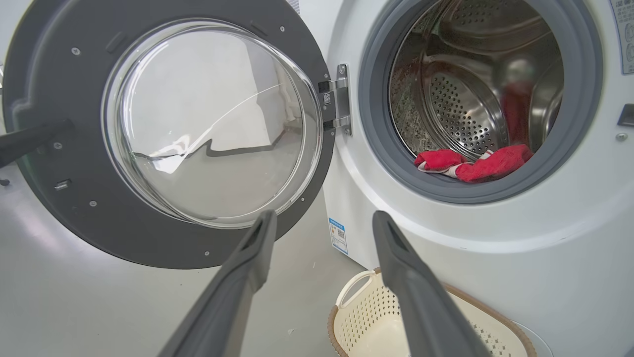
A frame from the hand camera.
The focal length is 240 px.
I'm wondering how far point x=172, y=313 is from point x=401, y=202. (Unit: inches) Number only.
27
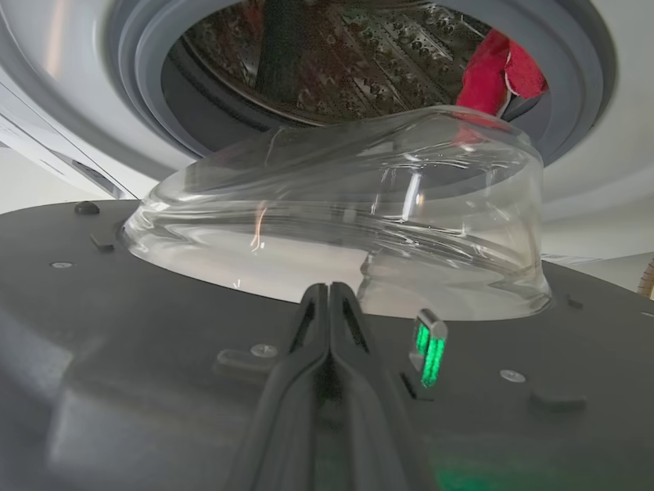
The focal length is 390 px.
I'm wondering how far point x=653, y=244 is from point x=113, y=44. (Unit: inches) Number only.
23
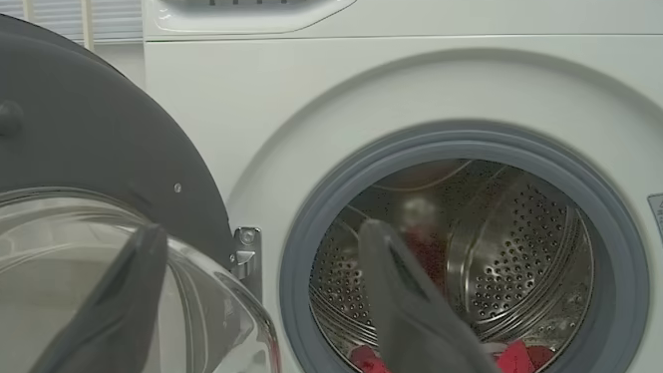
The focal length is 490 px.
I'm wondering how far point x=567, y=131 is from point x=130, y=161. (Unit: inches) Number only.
14
